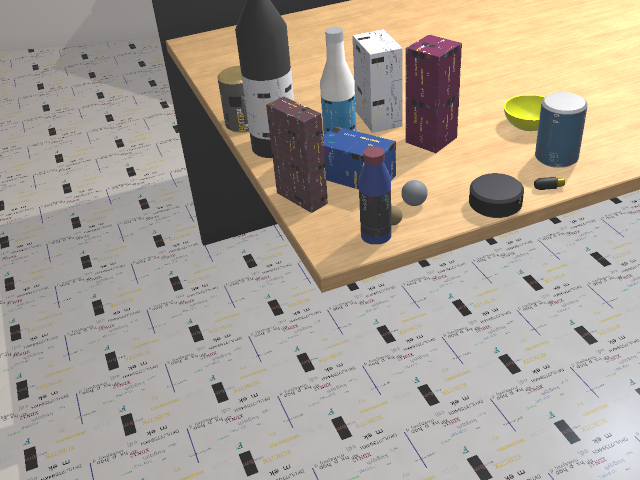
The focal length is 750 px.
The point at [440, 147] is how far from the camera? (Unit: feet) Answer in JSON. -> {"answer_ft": 4.5}
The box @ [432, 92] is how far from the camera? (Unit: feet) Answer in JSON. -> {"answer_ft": 4.2}
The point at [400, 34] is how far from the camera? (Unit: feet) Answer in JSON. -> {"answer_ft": 5.9}
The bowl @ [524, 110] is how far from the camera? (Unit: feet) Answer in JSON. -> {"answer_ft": 4.7}
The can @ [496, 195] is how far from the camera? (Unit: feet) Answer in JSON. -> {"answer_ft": 3.9}
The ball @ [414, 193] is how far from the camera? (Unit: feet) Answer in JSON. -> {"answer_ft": 4.0}
